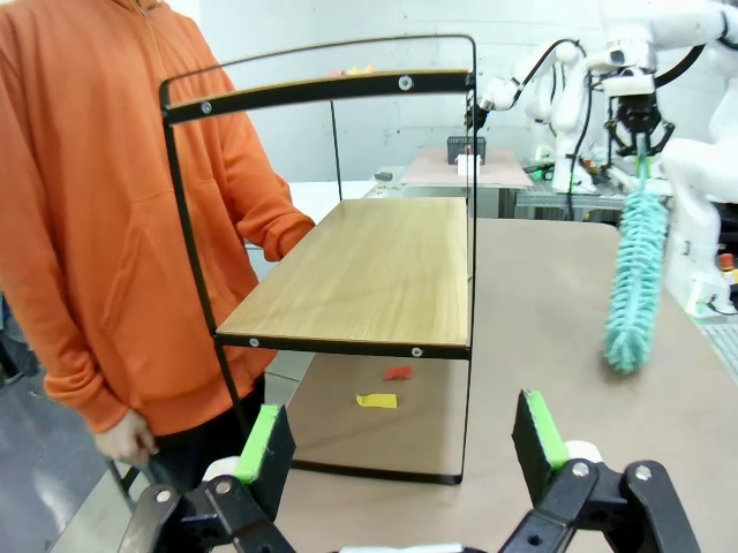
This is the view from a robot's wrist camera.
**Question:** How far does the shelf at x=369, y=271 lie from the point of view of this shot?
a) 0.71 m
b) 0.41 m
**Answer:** b

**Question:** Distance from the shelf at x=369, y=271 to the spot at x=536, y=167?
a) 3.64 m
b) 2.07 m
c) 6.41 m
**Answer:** b

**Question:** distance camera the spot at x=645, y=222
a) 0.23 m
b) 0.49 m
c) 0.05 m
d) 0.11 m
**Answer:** b

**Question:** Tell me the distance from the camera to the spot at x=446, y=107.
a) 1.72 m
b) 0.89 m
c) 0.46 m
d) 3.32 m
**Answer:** d

